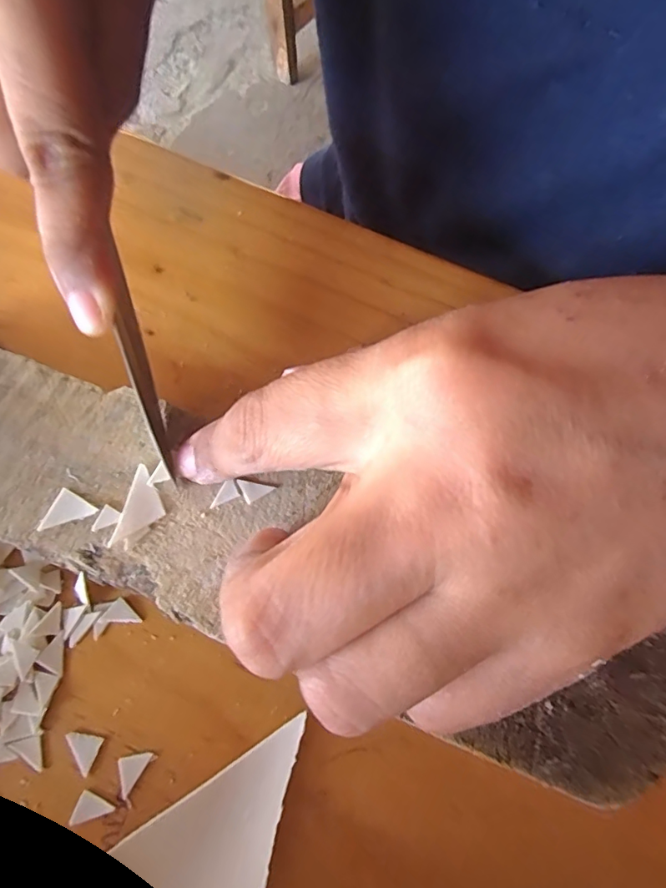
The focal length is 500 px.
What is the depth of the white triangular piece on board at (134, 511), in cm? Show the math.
Endpoints: (142, 464), (110, 547)
Actual size ≈ 2.5 cm
Size in the image = sqrt((142 - 110)^2 + (547 - 464)^2) = 89 px
Distance = focal length * actual size / size in the image = 500 * 2.5 / 89 = 14.0 cm
